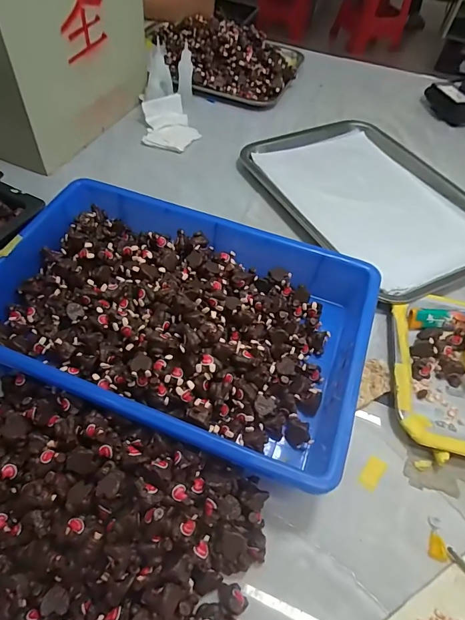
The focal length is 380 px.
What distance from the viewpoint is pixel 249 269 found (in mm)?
450

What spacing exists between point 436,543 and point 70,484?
0.985 ft

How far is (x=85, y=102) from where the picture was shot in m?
0.59

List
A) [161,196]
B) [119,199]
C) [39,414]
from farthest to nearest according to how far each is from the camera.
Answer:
[161,196], [119,199], [39,414]

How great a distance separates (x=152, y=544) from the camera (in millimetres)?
251

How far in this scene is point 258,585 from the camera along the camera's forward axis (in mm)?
275

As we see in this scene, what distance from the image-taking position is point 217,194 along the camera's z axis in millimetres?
567

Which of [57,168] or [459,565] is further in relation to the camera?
[57,168]

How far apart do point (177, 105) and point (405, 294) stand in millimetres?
486

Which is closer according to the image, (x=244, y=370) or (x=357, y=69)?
(x=244, y=370)

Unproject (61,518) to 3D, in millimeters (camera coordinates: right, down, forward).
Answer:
(-124, 152, 253)

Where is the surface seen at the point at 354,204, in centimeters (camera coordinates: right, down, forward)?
(17.5, -15.0, 57.4)

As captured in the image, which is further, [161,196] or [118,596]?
[161,196]

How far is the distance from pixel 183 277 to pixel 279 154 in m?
0.32

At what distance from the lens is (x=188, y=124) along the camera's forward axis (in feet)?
2.21

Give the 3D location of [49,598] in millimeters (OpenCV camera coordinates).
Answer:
(-128, 202, 238)

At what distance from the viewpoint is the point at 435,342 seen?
412 millimetres

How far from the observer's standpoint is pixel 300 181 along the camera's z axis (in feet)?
1.94

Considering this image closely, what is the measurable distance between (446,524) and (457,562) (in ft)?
0.09

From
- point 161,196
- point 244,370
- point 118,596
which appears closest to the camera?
point 118,596

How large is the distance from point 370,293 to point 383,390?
0.322 feet

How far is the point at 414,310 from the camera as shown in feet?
1.44

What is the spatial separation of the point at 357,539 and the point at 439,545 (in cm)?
6.6
